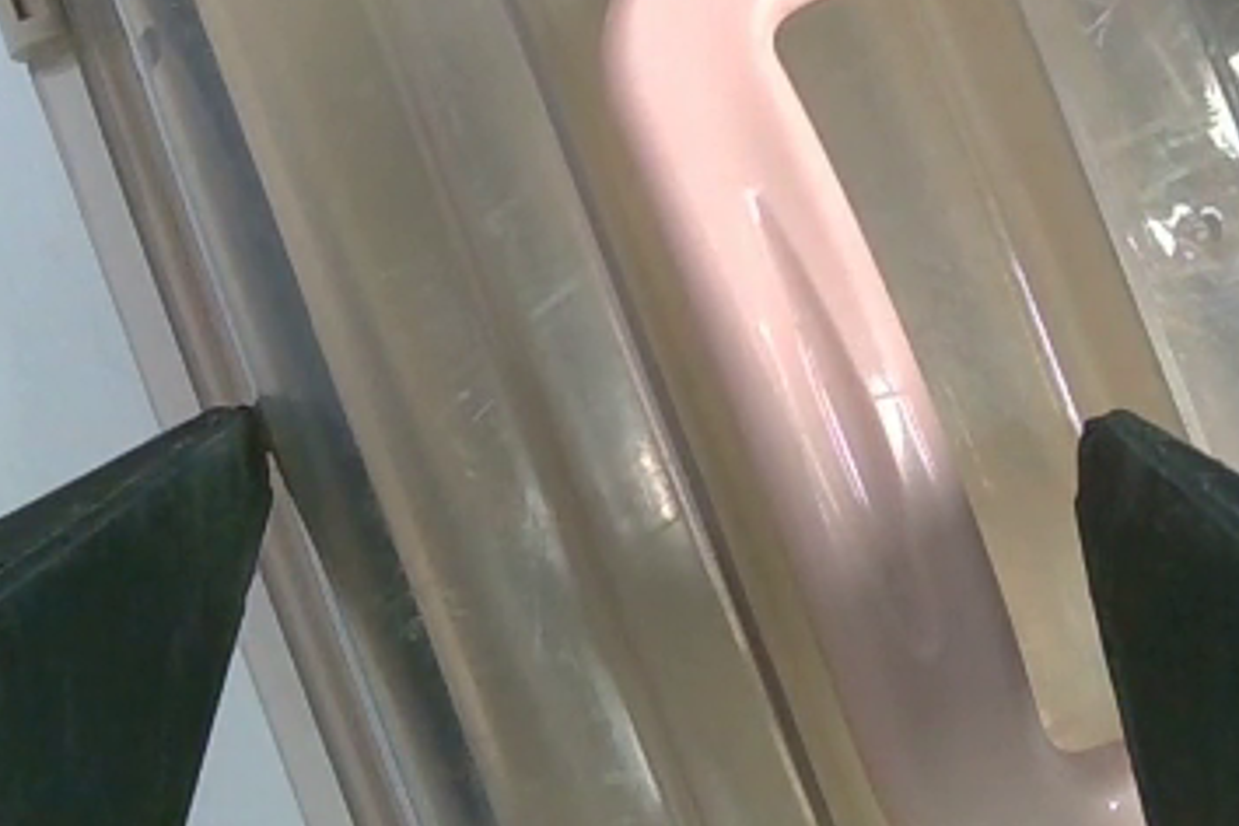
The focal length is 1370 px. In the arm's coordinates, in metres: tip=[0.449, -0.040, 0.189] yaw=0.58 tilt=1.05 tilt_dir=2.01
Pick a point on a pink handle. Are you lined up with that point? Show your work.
Pink handle: pixel (838, 428)
Spot straight below the gripper: (665, 443)
Error right in the image ≈ 0.010 m
Error up in the image ≈ 0.001 m
Image right, in the arm's axes = (cos(yaw), sin(yaw)) = (cos(0.58), sin(0.58)) = (0.836, 0.548)
Image up, in the arm's axes = (-sin(yaw), cos(yaw)) = (-0.548, 0.836)
Move = error right × image right + error up × image up = 0.010 × (0.836, 0.548) + 0.001 × (-0.548, 0.836) = (0.008, 0.006) m
Target = tip + move = (0.449, -0.040) + (0.008, 0.006) = (0.457, -0.034) m
Distance to move = √(0.008² + 0.006²) = 0.010 m
Lined up (within 0.02 m)? 0.010 < 0.02, so yes
